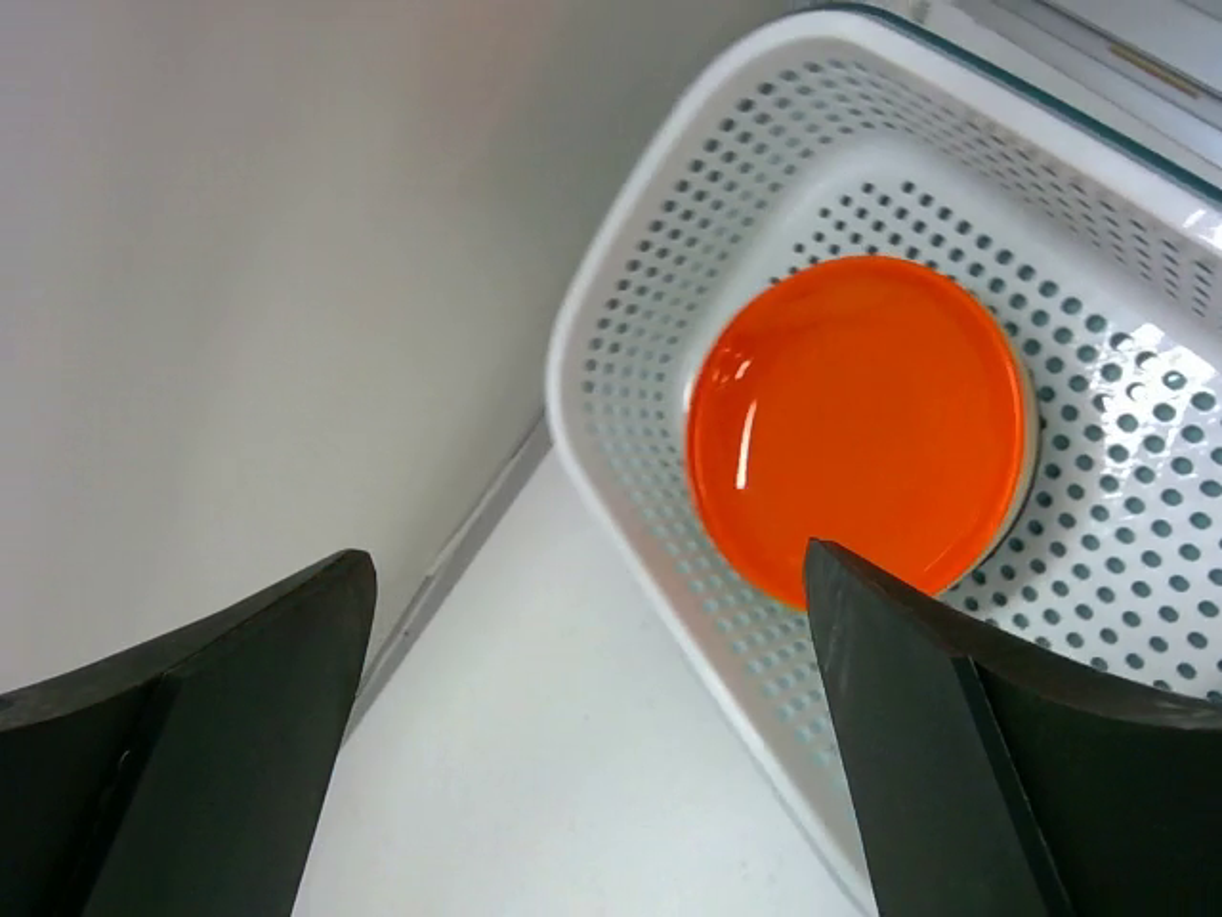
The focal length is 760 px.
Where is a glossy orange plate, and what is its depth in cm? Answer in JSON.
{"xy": [863, 415], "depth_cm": 31.7}
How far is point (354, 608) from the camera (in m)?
0.138
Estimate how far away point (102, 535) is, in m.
0.453
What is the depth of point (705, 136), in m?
0.348
